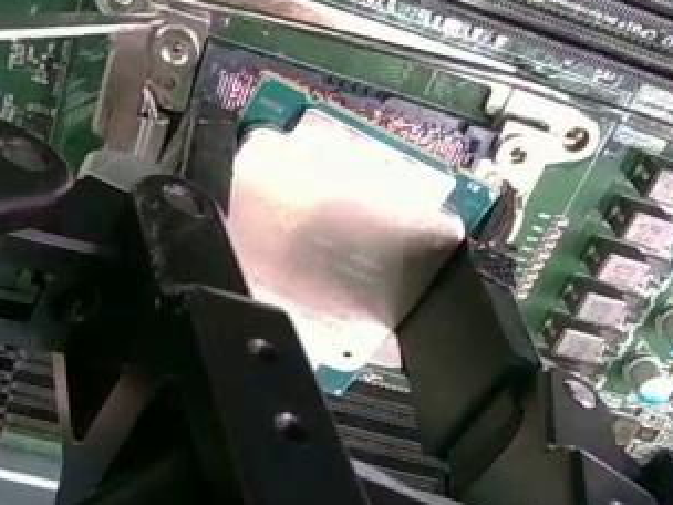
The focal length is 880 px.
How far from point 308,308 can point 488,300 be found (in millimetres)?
33

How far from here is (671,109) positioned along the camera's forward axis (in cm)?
18.1

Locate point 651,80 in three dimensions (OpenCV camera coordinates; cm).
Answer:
(6.2, -3.4, 17.7)

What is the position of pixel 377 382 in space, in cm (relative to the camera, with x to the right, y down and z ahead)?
(1.0, 3.1, 21.2)

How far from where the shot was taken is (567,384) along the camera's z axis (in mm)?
125

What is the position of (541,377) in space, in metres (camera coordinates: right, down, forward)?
(0.029, 0.018, 0.126)

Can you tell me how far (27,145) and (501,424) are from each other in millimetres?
74

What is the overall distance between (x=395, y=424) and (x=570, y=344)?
0.047 metres

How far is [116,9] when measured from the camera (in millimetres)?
162

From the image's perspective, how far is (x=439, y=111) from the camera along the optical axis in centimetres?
17.6

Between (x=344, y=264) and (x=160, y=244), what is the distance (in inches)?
2.12

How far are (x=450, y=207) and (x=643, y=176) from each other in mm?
56

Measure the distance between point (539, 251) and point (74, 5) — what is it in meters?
0.110

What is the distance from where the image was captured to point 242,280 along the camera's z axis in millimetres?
104

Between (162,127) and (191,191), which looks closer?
(191,191)

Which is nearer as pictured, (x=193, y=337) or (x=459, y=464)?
(x=193, y=337)

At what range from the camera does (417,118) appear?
17.5 cm

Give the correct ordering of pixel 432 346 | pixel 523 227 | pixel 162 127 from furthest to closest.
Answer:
pixel 523 227 > pixel 162 127 > pixel 432 346

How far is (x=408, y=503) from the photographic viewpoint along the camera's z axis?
91 mm

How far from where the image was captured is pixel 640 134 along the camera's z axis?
184mm

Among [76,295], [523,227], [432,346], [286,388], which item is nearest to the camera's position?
[286,388]

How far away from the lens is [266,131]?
5.52 inches

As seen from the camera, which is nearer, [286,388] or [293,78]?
[286,388]
